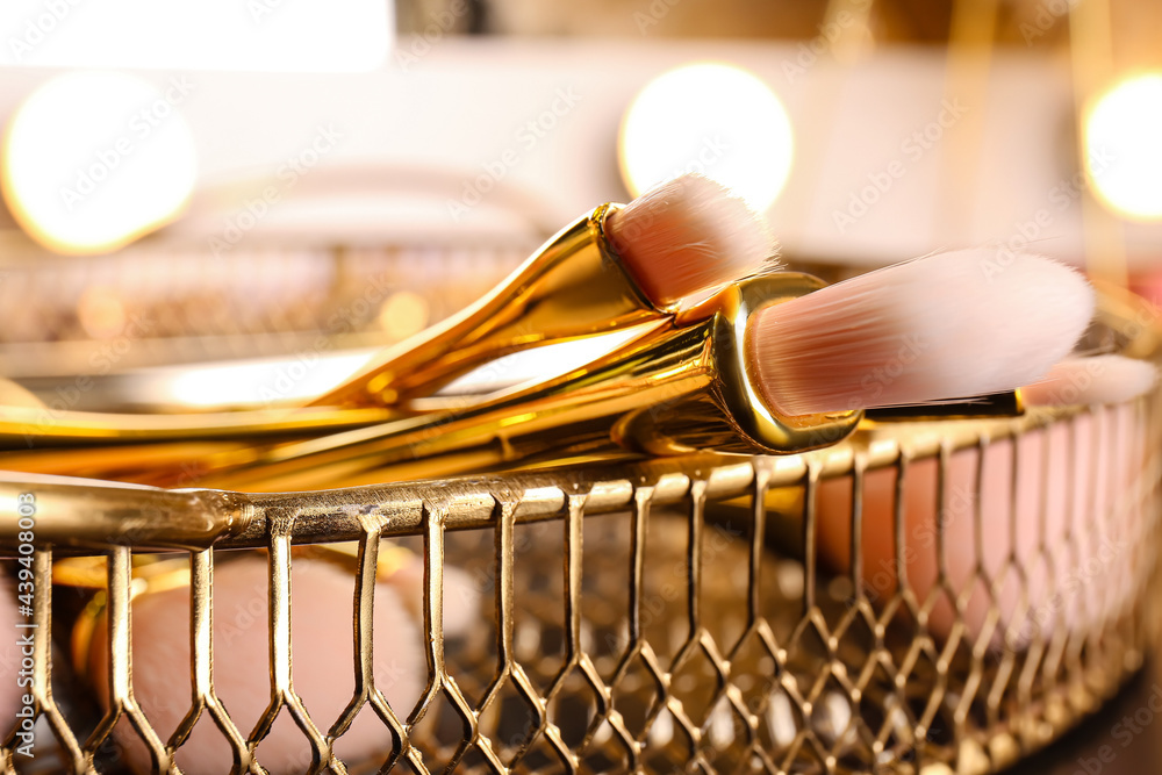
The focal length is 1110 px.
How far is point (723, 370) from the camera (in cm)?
10.5
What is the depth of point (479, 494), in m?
0.107
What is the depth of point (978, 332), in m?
0.101
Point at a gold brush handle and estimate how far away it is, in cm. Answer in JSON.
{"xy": [578, 411], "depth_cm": 12.0}
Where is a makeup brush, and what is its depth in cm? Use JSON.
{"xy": [733, 375], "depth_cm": 10.5}
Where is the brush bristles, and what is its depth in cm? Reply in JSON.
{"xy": [919, 334], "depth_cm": 10.2}
